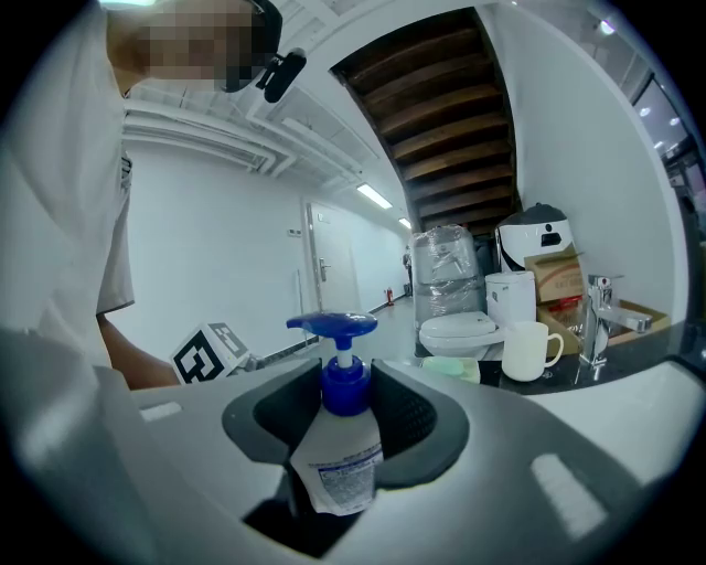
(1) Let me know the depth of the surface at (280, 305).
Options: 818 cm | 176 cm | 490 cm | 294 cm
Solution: 176 cm
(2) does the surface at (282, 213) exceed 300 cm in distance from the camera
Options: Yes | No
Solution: No
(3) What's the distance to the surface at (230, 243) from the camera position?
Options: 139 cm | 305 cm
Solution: 139 cm
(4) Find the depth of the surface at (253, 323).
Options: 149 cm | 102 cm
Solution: 149 cm
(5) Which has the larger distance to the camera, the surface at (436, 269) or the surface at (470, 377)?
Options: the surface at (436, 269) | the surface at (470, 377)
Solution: the surface at (436, 269)
